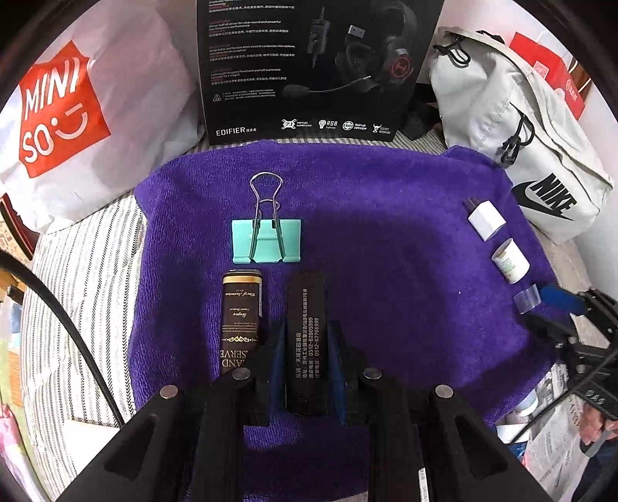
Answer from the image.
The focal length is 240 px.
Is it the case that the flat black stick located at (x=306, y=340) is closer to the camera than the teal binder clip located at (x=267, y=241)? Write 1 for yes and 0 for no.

1

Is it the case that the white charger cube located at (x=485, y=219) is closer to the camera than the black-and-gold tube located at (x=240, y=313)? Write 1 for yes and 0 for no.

0

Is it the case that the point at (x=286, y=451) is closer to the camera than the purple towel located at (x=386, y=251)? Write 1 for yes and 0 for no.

1

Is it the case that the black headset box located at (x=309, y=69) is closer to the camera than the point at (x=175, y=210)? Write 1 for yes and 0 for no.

0

